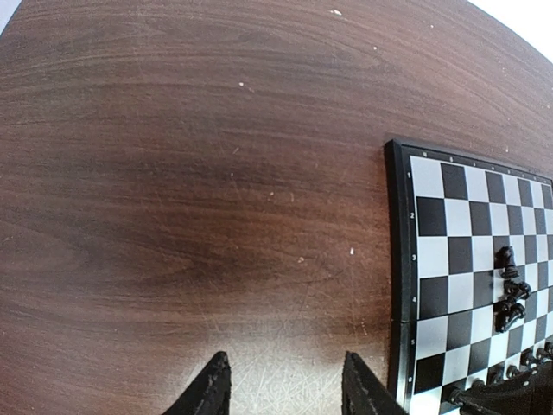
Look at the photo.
Measured left/right from the fingertips, the chessboard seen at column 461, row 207 sits 15.1 centimeters right.
The up/down offset of the chessboard from the tool axis, in the gripper frame, is 0.3 centimeters up.
In camera coordinates, the chessboard has a depth of 22.0 centimeters.
